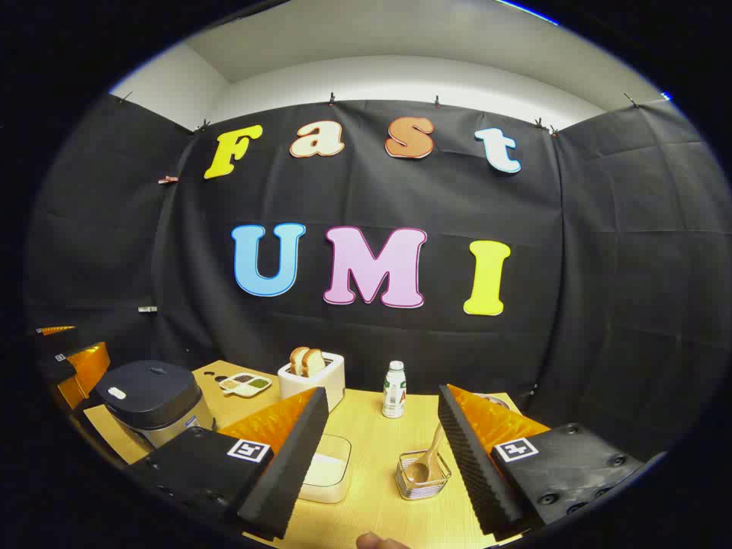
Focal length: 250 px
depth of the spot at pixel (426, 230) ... 34.3 inches
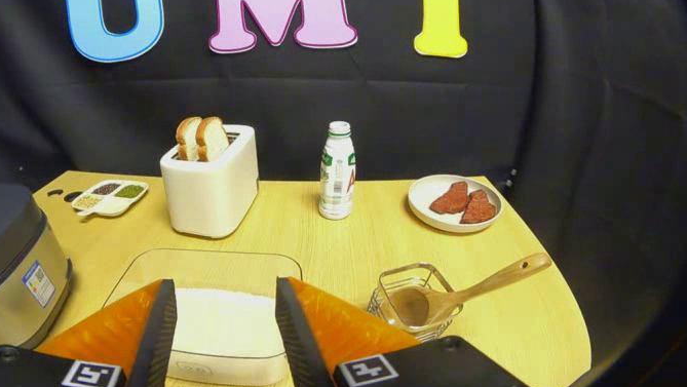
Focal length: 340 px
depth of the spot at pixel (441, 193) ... 28.4 inches
